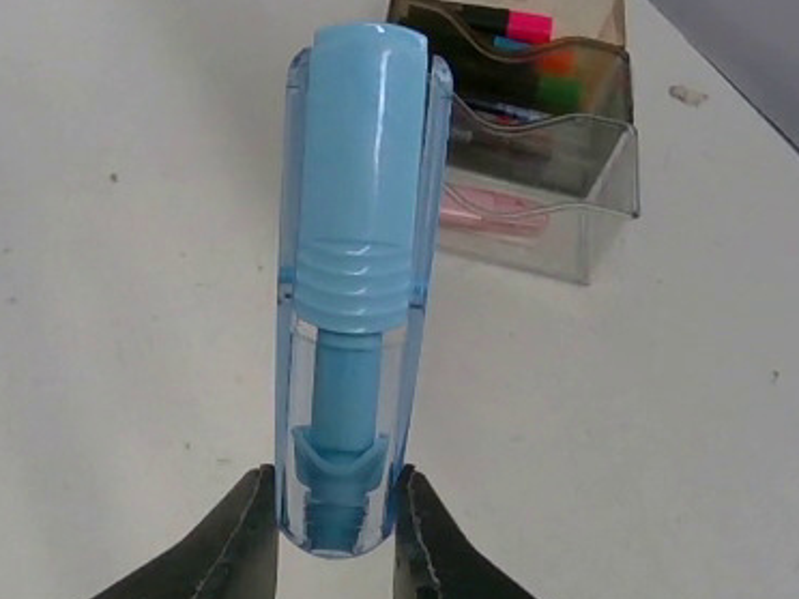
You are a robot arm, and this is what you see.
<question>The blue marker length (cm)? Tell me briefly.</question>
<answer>My estimate is 8.5 cm.</answer>
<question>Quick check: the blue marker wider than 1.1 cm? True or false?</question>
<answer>true</answer>
